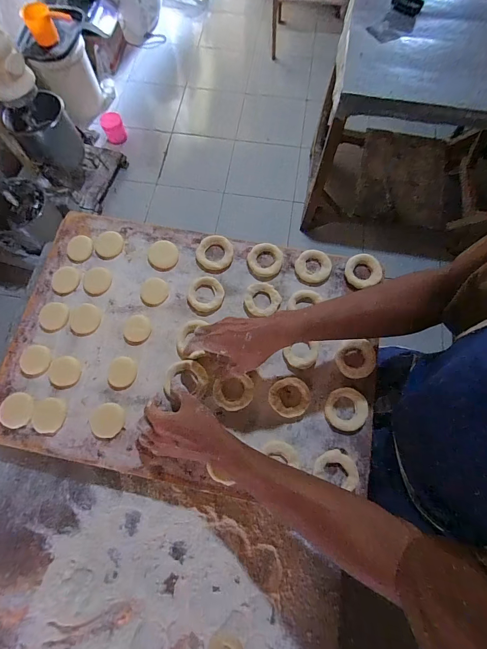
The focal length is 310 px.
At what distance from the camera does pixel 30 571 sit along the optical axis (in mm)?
458

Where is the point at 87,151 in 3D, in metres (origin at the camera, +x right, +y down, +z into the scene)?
(-0.858, -0.951, 1.699)

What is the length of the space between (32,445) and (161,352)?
24.0 centimetres

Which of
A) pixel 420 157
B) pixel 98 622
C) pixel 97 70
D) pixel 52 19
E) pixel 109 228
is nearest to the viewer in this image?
pixel 98 622

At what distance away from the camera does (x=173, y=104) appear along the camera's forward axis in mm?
2286

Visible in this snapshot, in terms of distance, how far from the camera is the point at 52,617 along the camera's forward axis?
1.438ft

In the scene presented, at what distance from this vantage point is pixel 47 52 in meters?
1.818

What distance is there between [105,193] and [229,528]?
5.836ft

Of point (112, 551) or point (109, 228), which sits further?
point (109, 228)

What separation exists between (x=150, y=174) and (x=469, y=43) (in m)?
1.516

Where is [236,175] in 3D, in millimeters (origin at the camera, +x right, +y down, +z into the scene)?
(-45, -905, 1877)

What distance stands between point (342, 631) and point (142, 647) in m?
0.281

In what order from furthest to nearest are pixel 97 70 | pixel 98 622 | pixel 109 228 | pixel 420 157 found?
pixel 97 70 > pixel 420 157 > pixel 109 228 > pixel 98 622

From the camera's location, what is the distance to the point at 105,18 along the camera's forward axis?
197.0 centimetres

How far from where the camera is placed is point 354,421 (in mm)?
481

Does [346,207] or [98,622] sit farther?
[346,207]

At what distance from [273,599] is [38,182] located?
183.9cm

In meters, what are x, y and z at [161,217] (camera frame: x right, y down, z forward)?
(-0.496, -0.646, 1.868)

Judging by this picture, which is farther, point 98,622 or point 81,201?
point 81,201

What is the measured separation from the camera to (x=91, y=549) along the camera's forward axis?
467 millimetres

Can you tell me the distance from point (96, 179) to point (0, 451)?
1.602m

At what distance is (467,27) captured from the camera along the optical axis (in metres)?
1.140

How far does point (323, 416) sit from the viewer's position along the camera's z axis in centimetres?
48.6
